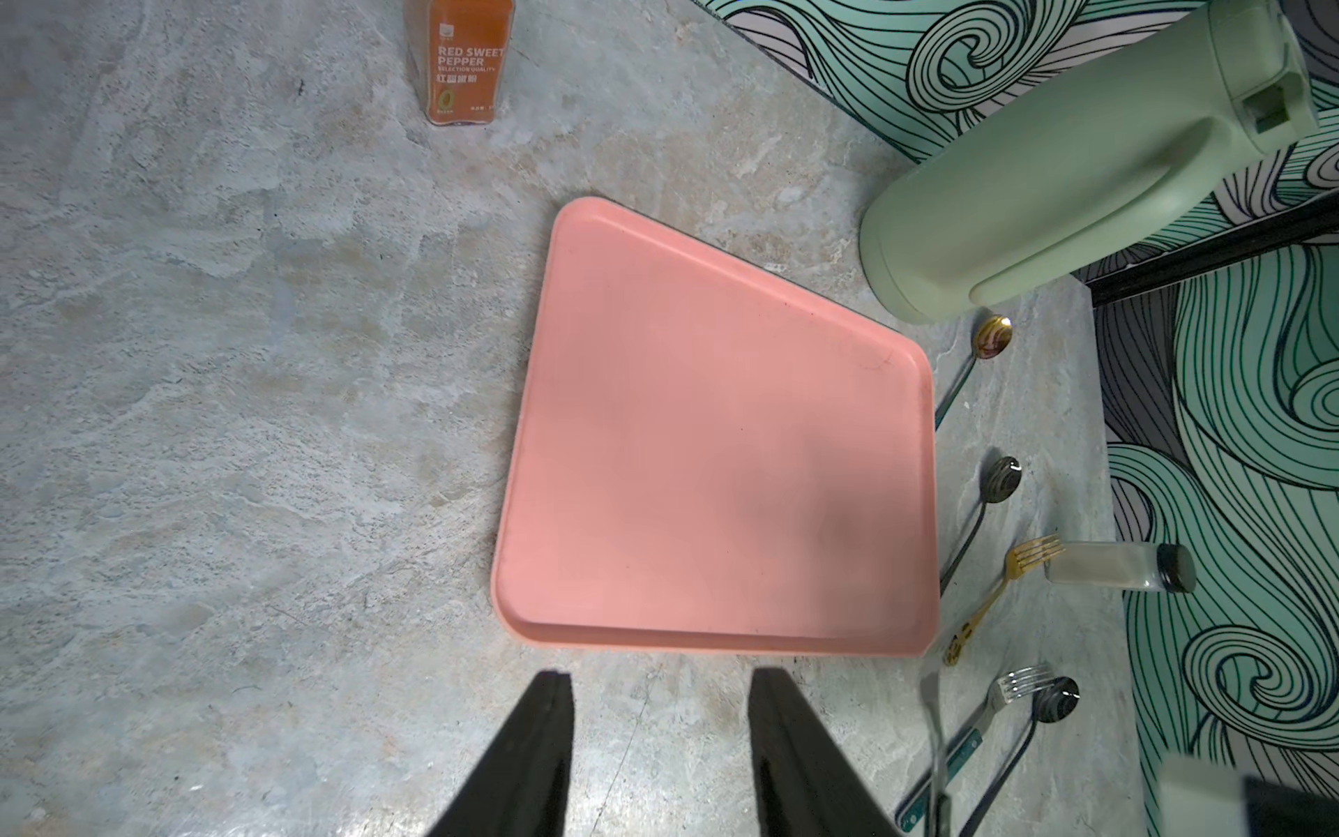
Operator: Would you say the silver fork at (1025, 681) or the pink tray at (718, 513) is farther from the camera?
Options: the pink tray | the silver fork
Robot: the silver fork
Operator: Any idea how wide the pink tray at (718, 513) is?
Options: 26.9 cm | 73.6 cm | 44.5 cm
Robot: 26.9 cm
